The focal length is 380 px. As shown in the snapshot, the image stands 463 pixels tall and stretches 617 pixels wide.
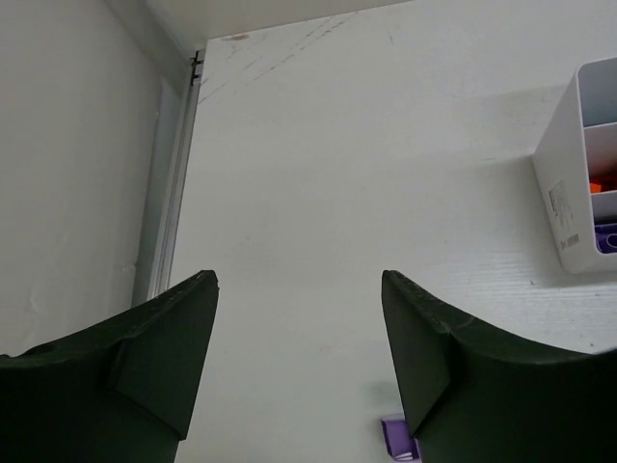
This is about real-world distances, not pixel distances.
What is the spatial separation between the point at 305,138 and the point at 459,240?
236 millimetres

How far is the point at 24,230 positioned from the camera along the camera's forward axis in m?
0.392

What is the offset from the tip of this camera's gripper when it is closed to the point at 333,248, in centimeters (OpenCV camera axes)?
(3.1, -0.3, 29.4)

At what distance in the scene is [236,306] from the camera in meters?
0.449

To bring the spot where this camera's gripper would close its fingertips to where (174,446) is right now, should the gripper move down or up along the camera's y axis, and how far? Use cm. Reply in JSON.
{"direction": "down", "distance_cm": 4.4}

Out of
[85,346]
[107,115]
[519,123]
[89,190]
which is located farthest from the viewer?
[107,115]

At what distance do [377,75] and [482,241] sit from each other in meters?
0.264

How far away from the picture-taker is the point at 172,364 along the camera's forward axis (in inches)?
4.10

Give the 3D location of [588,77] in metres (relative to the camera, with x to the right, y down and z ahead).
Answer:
(0.233, -0.134, 0.314)

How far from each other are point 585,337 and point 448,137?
25.6 centimetres

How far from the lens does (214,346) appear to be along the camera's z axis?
0.439 meters

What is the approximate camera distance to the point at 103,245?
0.505m

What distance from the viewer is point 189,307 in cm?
11.9

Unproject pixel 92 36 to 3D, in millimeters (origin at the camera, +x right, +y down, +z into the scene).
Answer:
(-304, -278, 517)

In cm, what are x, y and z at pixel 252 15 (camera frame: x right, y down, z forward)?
(-9.0, -33.6, 56.9)

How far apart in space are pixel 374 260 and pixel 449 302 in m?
0.091

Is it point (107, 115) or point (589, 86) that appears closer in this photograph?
point (589, 86)

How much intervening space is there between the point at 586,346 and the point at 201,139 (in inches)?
20.57

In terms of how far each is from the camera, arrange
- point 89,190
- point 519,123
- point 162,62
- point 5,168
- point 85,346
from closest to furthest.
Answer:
point 85,346 → point 5,168 → point 519,123 → point 89,190 → point 162,62

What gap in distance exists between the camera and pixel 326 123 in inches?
19.83

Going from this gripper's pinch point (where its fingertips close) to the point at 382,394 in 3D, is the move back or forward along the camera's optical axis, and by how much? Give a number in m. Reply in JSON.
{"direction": "forward", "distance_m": 0.230}

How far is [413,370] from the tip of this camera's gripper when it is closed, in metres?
0.061

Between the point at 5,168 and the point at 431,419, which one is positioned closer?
the point at 431,419

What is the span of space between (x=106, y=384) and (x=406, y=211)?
0.399 metres

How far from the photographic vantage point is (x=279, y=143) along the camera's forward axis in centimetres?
51.2

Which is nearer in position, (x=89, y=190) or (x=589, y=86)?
(x=589, y=86)

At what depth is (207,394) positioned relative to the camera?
42.2 cm
